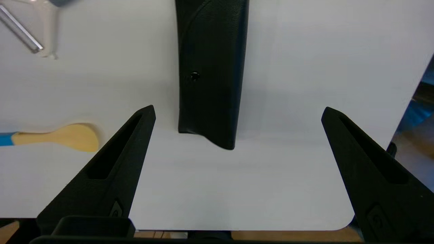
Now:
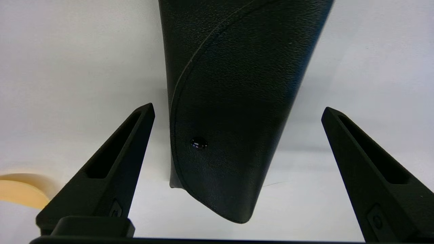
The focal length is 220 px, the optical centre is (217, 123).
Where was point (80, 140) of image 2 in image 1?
[120, 98]
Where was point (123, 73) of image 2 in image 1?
[149, 51]
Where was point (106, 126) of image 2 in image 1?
[137, 88]
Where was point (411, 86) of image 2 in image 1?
[319, 55]
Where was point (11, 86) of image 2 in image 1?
[89, 61]
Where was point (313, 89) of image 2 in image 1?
[259, 59]
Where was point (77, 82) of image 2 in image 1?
[123, 58]
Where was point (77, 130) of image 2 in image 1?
[119, 90]
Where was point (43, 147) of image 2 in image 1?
[97, 104]
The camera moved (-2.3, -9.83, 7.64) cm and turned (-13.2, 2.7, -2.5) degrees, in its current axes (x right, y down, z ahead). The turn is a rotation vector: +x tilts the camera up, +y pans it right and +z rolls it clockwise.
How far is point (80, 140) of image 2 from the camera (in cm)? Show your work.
Same point in image 1: (120, 98)
Lens distortion: small
Corrected for the turn = (120, 98) rotated by (13.2, -2.7, 2.5) degrees = (104, 38)
Disparity in y = 38 - 140 = -102 px
Pixels from centre = 38 - 123 = -85 px
Depth = (focal length * move down - pixels from centre * move ahead) / disparity = (220 * (-9.83) - (-85) * 7.64) / (-102) = (-2162.6 - (-649.4)) / (-102) = -1513.2 / (-102) = 14.8 cm
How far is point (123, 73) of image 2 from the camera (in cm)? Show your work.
Same point in image 1: (149, 51)
Lens distortion: small
Corrected for the turn = (149, 51) rotated by (13.2, -2.7, 2.5) degrees = (134, -16)
Disparity in y = -16 - 73 = -89 px
Pixels from centre = -16 - 123 = -139 px
Depth = (focal length * move down - pixels from centre * move ahead) / disparity = (220 * (-9.83) - (-139) * 7.64) / (-89) = (-2162.6 - (-1061.96)) / (-89) = -1100.64 / (-89) = 12.4 cm
